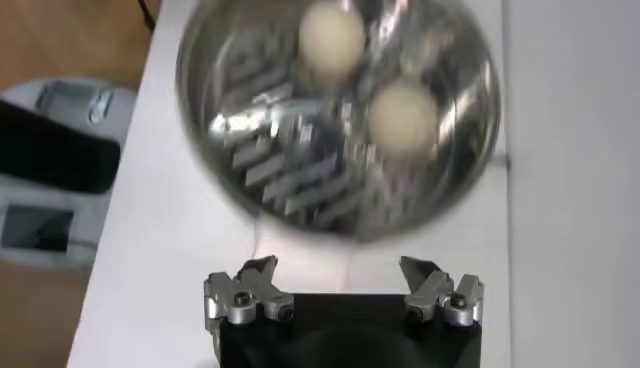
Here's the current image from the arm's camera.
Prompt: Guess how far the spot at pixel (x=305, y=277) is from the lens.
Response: 450 millimetres

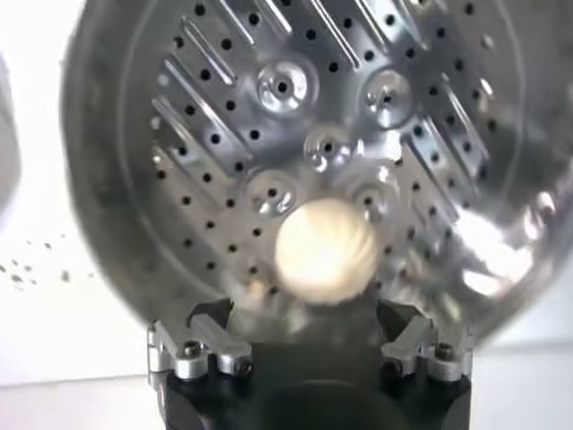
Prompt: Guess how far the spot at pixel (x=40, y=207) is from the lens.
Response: 417 millimetres

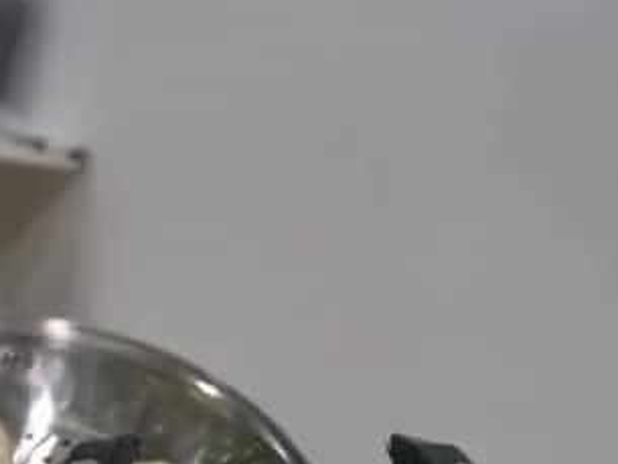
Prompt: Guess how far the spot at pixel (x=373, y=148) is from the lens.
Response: 597 millimetres

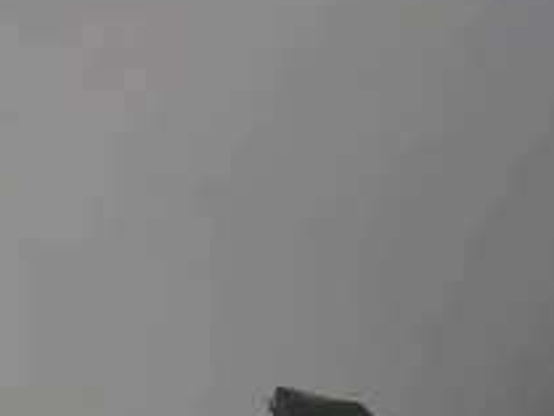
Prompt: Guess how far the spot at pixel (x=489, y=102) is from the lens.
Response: 528 millimetres

